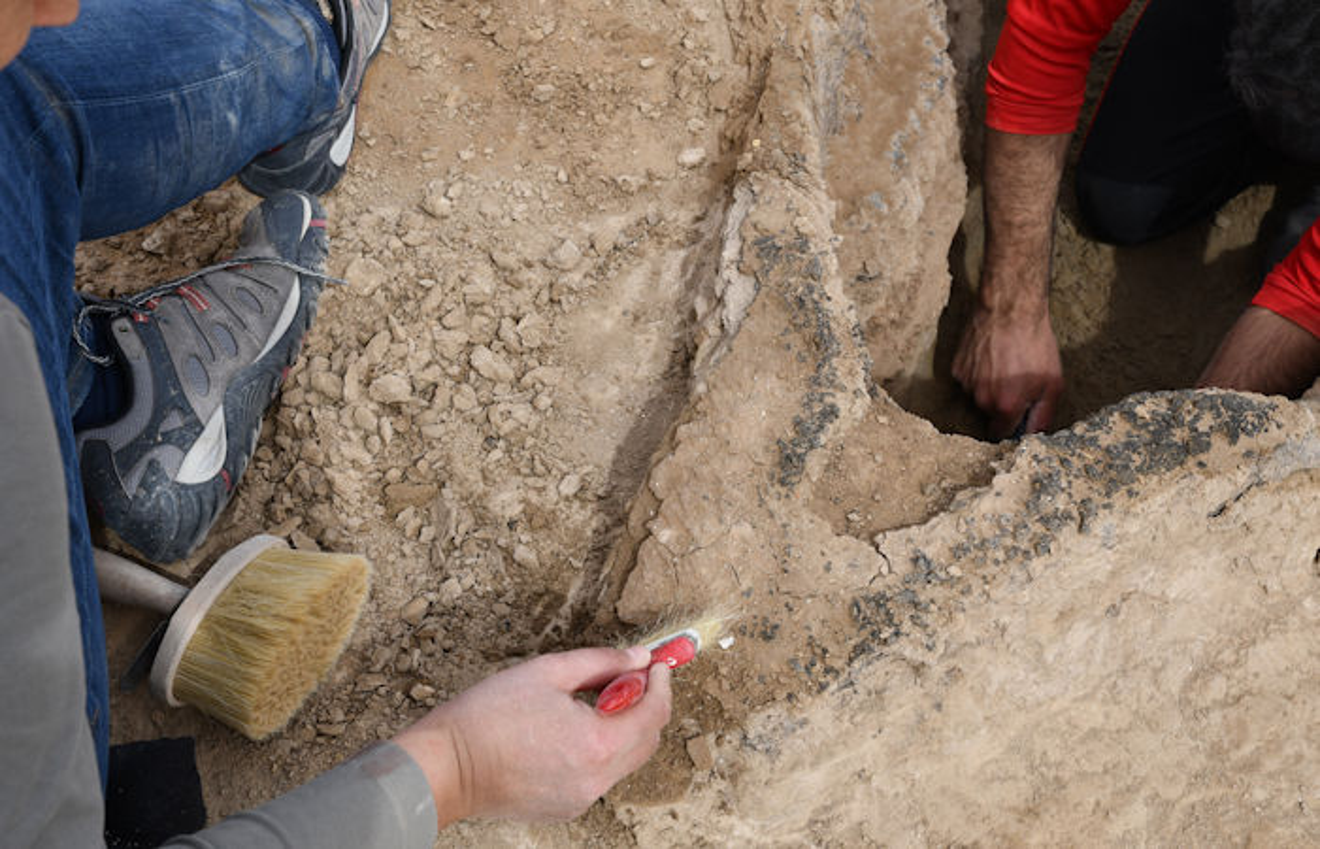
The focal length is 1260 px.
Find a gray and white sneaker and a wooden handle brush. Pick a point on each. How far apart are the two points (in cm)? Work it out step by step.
Gray and white sneaker: at (202, 378), depth: about 88.9 cm
Wooden handle brush: at (246, 627), depth: about 80.1 cm
Offset across the image: about 17.2 cm
Depth offset = 88.9 - 80.1 = 8.8 cm
Straight-line distance = sqrt(offset across the image^2 + depth offset^2) = sqrt(17.2^2 + 8.8^2) = 19.3 cm
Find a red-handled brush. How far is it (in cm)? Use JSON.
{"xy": [660, 653], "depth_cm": 72.2}
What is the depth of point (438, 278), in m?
0.926
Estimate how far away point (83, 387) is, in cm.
86.9
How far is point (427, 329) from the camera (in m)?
0.909
